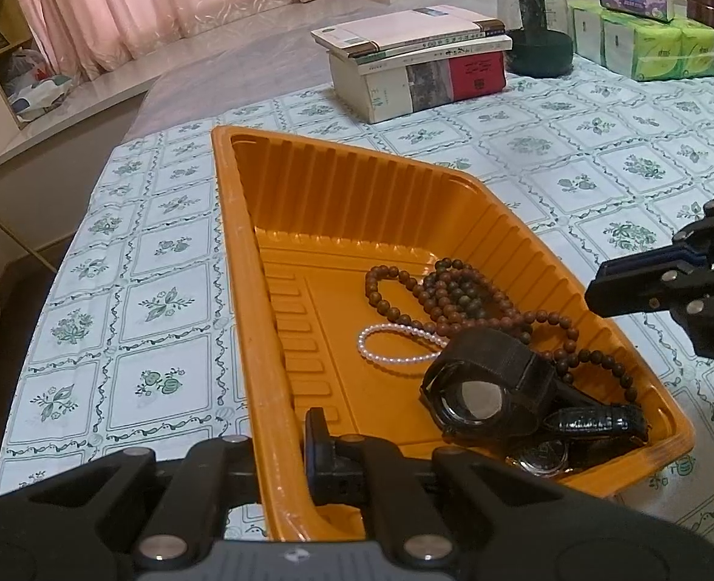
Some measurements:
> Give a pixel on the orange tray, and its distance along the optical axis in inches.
<241, 299>, 5.6 in
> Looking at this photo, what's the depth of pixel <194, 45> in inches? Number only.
55.9
